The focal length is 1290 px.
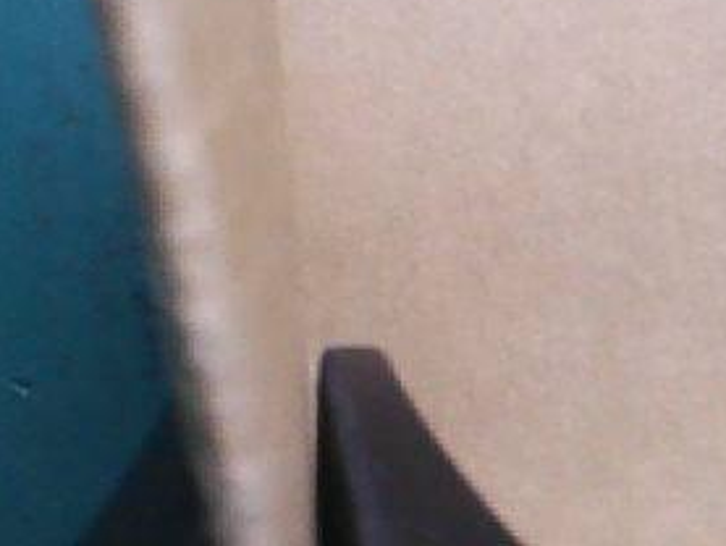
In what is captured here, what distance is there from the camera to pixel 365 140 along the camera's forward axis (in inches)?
9.11

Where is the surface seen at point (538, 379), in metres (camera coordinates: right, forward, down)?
(0.031, 0.238, 0.019)

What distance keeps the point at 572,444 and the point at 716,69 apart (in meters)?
0.071

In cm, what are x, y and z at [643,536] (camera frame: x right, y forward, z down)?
(4.9, 24.3, 4.6)

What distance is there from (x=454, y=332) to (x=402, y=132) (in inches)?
1.45

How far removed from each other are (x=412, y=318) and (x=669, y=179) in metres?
0.052

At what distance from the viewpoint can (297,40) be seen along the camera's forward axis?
0.228 metres

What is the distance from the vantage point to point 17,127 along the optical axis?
0.763 feet

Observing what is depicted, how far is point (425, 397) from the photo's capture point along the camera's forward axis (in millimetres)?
237

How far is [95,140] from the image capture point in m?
0.233

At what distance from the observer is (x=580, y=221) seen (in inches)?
9.26

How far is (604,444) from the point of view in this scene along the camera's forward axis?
0.240 metres

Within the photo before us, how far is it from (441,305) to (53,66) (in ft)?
0.271

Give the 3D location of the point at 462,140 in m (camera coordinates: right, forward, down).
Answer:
(0.018, 0.232, -0.024)

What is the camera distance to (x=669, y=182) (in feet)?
0.770

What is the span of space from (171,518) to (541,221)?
0.507 feet

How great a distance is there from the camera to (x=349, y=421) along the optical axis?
102 mm

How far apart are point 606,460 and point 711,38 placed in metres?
0.077
